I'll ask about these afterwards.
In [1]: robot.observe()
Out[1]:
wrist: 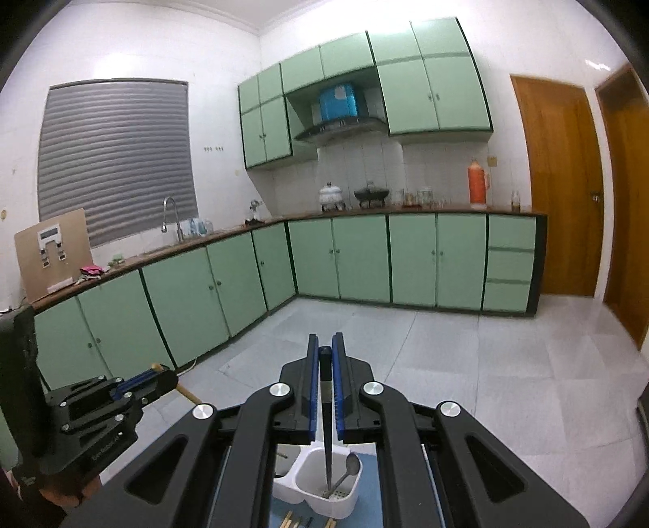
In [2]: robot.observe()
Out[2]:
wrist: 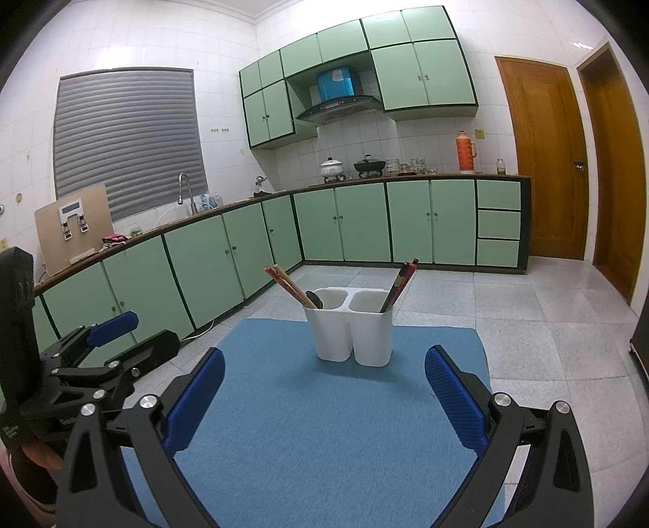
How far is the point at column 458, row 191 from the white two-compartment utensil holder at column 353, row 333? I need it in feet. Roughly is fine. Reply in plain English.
It comes to 6 feet.
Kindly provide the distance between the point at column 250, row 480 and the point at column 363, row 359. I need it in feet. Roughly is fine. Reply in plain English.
Estimated: 1 foot.
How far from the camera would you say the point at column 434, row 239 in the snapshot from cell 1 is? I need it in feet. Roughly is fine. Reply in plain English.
Roughly 5 feet from the viewpoint.
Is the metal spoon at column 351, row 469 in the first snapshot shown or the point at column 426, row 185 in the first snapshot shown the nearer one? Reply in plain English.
The metal spoon at column 351, row 469 in the first snapshot shown, I think.
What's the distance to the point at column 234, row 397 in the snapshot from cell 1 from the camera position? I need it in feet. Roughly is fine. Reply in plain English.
Somewhere near 4 feet.
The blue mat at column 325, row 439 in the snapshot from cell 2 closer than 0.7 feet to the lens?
no
